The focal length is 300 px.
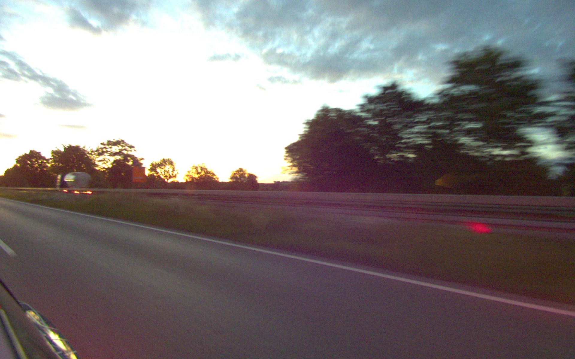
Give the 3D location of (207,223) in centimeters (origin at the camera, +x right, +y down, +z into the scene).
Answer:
(-248, 144, 986)

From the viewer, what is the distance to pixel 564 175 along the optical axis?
49.1ft

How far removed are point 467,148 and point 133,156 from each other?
52994mm

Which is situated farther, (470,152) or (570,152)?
(470,152)

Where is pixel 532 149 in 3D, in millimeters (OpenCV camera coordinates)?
(14674, -1658, 17548)

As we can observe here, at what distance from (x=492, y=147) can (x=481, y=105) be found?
2605 mm

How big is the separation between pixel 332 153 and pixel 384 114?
4418 mm

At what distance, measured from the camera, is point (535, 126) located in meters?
16.2

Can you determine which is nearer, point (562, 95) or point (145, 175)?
point (562, 95)

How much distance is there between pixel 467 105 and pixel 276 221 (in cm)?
1524

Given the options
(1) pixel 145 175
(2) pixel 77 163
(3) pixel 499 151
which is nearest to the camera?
(3) pixel 499 151

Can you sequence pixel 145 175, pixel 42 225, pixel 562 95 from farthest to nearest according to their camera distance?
pixel 145 175
pixel 562 95
pixel 42 225

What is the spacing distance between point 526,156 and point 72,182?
5828 centimetres

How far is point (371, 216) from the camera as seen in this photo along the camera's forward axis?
8242mm

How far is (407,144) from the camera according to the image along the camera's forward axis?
20840 mm

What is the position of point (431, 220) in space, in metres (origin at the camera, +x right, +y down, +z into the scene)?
(3.62, 0.99, 7.25)

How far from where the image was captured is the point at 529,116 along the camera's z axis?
577 inches

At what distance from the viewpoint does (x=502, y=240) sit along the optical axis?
570 centimetres

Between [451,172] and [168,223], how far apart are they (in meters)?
16.3

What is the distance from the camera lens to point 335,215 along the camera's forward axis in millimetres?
8791

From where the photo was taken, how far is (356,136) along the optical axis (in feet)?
81.4

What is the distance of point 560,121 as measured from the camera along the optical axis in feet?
52.3

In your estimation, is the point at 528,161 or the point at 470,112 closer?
the point at 528,161
